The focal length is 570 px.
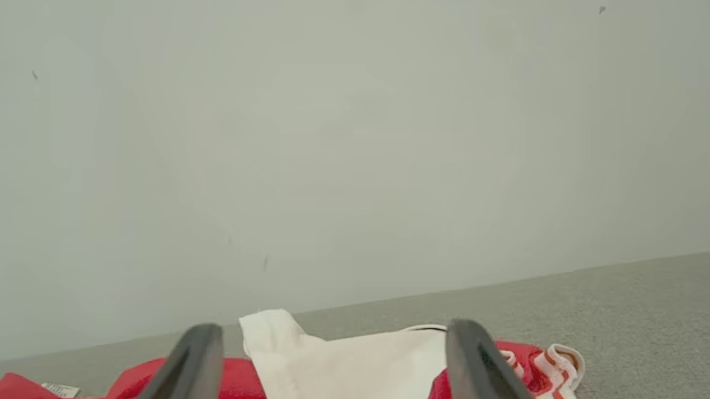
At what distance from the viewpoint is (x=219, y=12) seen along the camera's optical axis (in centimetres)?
60.0

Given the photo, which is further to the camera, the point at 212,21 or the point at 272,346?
the point at 212,21

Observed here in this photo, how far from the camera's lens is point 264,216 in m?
0.636

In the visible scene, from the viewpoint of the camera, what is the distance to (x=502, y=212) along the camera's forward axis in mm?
622

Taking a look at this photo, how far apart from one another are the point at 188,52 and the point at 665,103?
19.01 inches

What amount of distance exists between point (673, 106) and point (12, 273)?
75.5 centimetres

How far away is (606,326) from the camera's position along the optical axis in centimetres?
36.5

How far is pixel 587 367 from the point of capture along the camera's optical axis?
1.049 ft

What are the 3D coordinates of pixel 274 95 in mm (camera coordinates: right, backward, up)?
(-82, -612, 103)

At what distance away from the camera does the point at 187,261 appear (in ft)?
2.130

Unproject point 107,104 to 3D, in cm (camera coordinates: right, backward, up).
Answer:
(-26.0, -62.1, 9.7)

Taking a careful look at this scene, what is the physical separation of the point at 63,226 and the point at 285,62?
0.313 meters

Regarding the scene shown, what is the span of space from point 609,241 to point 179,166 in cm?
47.6

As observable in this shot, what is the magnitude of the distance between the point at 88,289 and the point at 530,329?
0.522 m

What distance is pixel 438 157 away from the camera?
2.019 feet

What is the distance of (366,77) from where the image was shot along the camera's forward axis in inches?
23.84

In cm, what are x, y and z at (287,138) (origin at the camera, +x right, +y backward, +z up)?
(-7.1, -61.9, 6.2)

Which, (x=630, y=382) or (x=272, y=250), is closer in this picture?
(x=630, y=382)

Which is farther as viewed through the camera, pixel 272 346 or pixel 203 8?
pixel 203 8

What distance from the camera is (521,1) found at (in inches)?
23.09

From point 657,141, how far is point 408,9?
0.286 m
